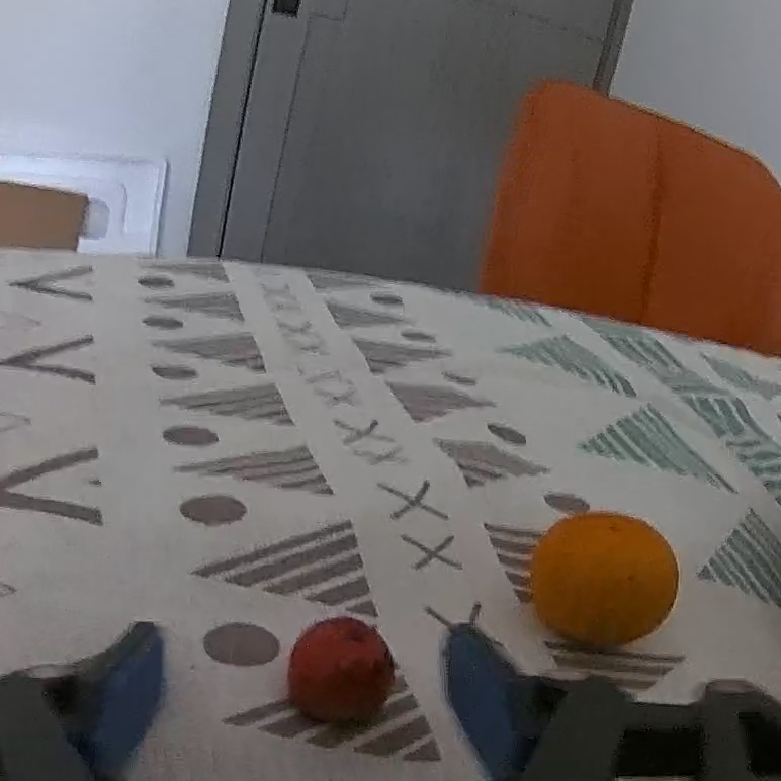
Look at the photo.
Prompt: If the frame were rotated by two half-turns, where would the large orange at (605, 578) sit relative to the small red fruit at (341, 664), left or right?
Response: right

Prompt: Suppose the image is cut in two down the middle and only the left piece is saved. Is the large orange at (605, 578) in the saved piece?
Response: no

